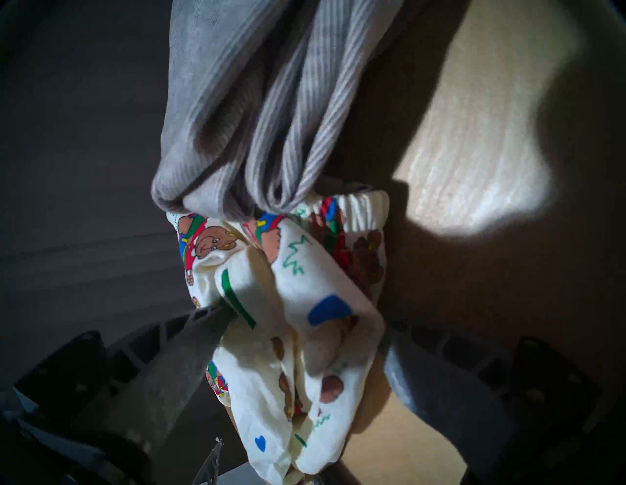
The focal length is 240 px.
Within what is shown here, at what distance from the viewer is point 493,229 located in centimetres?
6.5

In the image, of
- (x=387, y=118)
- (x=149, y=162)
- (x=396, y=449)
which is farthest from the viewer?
(x=149, y=162)

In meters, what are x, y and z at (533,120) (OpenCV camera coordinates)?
(0.061, -0.033, 0.051)

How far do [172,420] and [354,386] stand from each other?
61 millimetres

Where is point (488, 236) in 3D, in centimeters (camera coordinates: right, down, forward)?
(5.4, -0.1, 6.7)

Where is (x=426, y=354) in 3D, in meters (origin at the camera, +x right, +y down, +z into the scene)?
(0.033, 0.032, 0.064)

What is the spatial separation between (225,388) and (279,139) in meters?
0.201

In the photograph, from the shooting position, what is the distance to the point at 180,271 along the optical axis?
3.217 ft

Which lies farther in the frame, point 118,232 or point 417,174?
point 118,232

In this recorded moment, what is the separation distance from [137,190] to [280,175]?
891 mm

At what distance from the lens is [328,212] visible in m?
0.073

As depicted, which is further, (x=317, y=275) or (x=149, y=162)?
(x=149, y=162)

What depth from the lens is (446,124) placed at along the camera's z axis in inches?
2.77

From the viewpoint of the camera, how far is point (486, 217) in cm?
6.6

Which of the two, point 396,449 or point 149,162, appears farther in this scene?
point 149,162

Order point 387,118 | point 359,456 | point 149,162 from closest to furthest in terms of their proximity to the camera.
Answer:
1. point 387,118
2. point 359,456
3. point 149,162

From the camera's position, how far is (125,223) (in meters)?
0.759

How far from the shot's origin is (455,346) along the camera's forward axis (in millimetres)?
63

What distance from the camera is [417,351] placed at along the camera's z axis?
6.7 centimetres

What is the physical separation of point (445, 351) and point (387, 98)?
0.293 ft

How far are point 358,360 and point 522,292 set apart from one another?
2.13 inches

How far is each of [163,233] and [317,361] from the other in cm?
96.7

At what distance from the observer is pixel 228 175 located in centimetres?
6.4
